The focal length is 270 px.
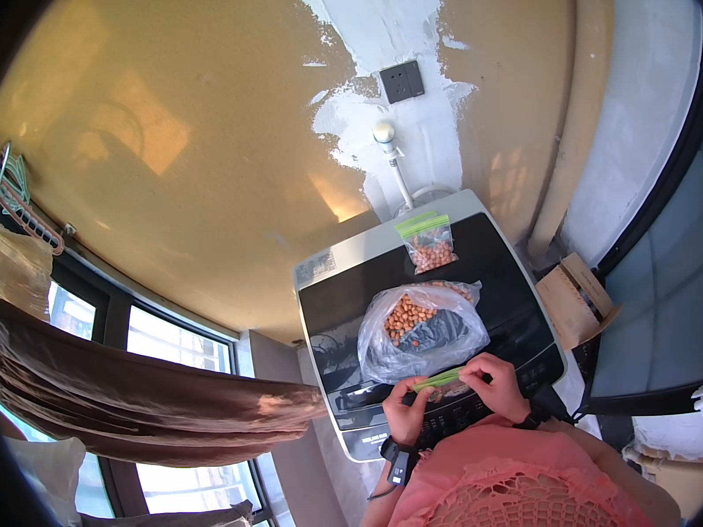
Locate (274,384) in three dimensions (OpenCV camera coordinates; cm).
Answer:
(-15.9, 24.3, 48.7)

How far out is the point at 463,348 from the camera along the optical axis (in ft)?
1.59

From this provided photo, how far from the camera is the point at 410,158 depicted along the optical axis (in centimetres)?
67.9

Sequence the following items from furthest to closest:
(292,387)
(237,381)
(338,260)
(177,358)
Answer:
(177,358) → (338,260) → (292,387) → (237,381)

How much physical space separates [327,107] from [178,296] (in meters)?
0.83

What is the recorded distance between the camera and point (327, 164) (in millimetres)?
634

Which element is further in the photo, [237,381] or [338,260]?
[338,260]

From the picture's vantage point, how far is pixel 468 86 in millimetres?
516

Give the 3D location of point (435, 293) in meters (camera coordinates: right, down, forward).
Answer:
(0.158, 0.058, 0.488)

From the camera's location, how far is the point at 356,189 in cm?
72.9

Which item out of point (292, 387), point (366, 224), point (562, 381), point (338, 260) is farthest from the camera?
point (562, 381)

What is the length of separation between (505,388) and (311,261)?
55.3 cm

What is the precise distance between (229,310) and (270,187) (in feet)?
2.21

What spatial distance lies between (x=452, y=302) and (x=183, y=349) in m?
1.53

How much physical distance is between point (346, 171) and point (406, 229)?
0.758ft

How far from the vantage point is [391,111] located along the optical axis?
1.796 ft

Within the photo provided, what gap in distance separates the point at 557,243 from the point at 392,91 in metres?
1.22

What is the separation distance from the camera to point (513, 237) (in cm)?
120.8

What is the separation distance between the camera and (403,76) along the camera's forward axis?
469mm

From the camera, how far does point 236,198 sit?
2.067ft

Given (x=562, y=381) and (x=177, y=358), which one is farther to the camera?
(x=177, y=358)

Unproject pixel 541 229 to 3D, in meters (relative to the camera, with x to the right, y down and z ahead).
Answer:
(0.894, -0.161, 1.030)
